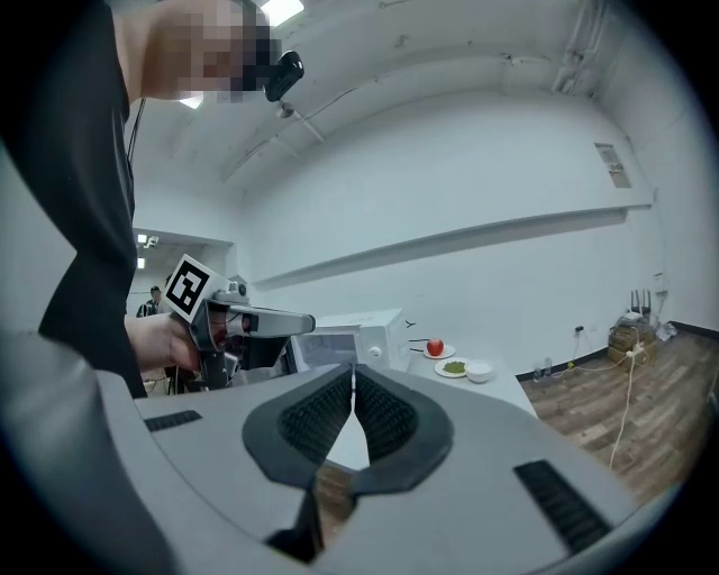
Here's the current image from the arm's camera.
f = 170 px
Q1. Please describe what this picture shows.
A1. A fisheye view shows a gripper's jaws in the foreground, with a person in dark clothing on the left and a white table holding a microwave and dishes of food in a white-walled room.

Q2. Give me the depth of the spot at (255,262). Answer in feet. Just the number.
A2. 7.5

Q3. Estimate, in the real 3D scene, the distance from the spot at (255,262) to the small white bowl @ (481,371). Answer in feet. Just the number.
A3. 9.0

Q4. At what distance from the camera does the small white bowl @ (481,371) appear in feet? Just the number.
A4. 1.4

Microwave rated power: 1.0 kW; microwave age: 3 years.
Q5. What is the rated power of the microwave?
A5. 1.0 kW

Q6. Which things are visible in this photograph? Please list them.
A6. Gripper, person, microwave, plates, apple, white bowl, spatula, router

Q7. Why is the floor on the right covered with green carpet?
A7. The floor on the right is not green carpet; it has a brown wood-plank appearance.

